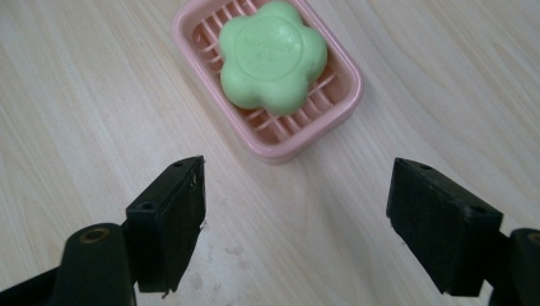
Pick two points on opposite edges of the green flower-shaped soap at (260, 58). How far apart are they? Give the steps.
Real span ≈ 5.9 cm
Edges: (223, 58), (326, 58)
Span in pixels = 326 - 223 = 103 px
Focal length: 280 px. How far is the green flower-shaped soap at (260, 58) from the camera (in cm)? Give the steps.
Distance from the camera = focal length * real span / span in pixels = 280 * 5.9 / 103 = 16.0 cm
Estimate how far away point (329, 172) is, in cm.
19.5
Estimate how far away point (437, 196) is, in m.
0.073
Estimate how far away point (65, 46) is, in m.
0.223
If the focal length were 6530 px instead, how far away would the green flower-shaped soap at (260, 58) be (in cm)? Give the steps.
Distance from the camera = focal length * real span / span in pixels = 6530 * 5.9 / 103 = 374.0 cm
